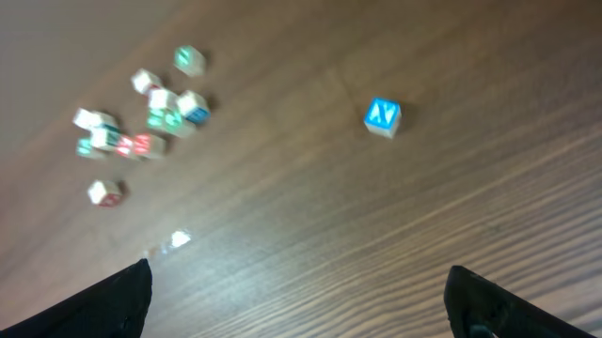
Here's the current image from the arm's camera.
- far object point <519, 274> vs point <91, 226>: point <91, 226>
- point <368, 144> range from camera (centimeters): 35.7
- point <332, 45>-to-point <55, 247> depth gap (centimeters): 14.3
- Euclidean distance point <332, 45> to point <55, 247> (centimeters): 58.9
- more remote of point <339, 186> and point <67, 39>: point <67, 39>
